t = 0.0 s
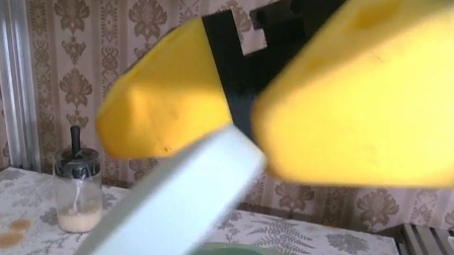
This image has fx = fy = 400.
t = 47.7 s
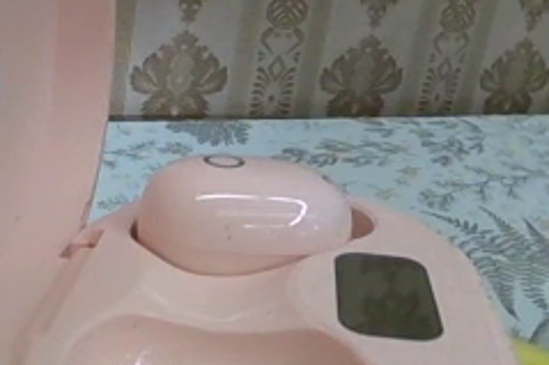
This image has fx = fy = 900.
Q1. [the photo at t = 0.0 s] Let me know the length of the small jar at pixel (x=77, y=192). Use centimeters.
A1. around 15.2 cm

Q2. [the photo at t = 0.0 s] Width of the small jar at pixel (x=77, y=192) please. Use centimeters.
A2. around 6.1 cm

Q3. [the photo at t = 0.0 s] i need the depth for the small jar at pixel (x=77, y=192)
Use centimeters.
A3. around 54.4 cm

